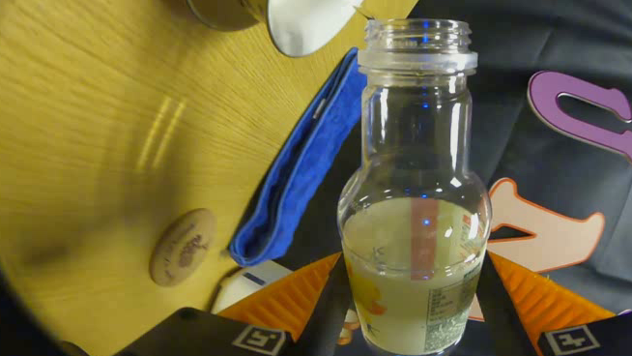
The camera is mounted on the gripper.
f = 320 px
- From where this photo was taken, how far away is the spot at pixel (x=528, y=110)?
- Its depth is about 52.1 cm.
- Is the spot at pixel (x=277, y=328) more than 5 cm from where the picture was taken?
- Yes.
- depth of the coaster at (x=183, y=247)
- It's roughly 23.7 cm from the lens.
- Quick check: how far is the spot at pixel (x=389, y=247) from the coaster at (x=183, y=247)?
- Around 20.3 cm, point to point.
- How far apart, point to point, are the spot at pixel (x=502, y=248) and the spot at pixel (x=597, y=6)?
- It's about 65.3 cm.
